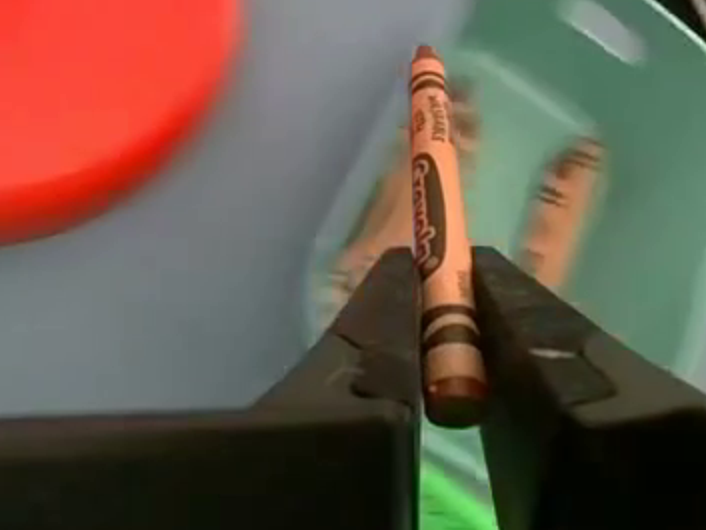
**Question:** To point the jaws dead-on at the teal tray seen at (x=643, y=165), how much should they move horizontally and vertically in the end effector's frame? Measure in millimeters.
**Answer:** 87 millimeters to the right, then 25 millimeters down.

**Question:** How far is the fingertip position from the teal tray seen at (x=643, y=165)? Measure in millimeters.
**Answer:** About 163 millimeters.

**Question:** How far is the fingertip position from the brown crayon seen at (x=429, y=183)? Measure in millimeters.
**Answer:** About 19 millimeters.

